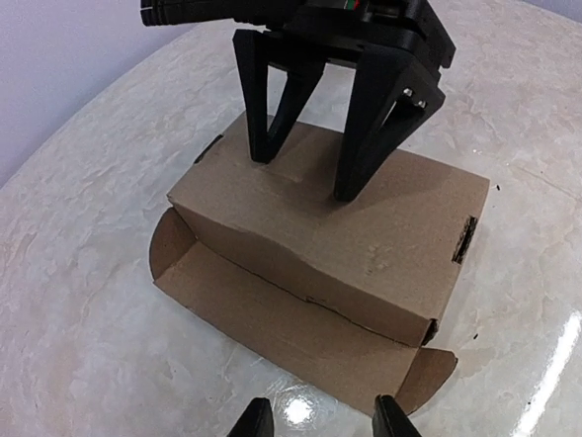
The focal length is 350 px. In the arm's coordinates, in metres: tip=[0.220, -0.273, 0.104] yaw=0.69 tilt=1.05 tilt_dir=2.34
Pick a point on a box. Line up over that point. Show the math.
Box: pixel (334, 289)
Spot straight below the gripper: (345, 426)
Offset right in the image ≈ 0.001 m
Offset up in the image ≈ 0.067 m
Image right, in the arm's axes = (cos(yaw), sin(yaw)) = (cos(0.69), sin(0.69)) = (0.771, 0.637)
Image up, in the arm's axes = (-sin(yaw), cos(yaw)) = (-0.637, 0.771)
Move = offset right × image right + offset up × image up = 0.001 × (0.771, 0.637) + 0.067 × (-0.637, 0.771) = (-0.042, 0.052) m
New position = tip + move = (0.220, -0.273) + (-0.042, 0.052) = (0.178, -0.221) m
Length of the move = √((-0.042)² + 0.052²) = 0.067 m
Lined up before moving (within 0.02 m)? 0.067 ≥ 0.02, so no
